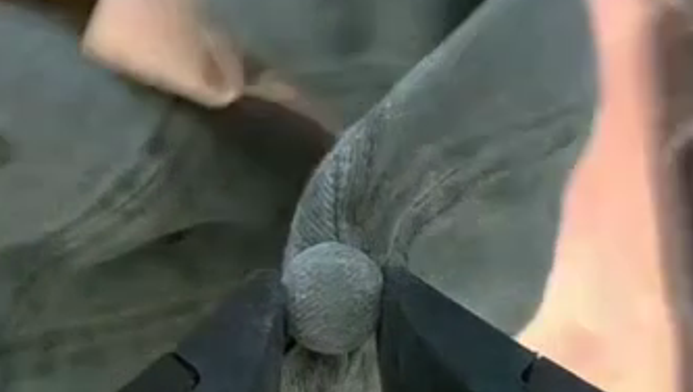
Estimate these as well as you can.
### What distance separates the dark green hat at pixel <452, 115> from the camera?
11.1 cm

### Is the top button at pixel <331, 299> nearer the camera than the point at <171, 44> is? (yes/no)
yes

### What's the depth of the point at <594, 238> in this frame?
32.5 cm

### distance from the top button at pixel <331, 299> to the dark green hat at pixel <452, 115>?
3.7 cm

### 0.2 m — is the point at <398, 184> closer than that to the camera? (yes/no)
yes

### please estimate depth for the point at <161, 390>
6.4 cm

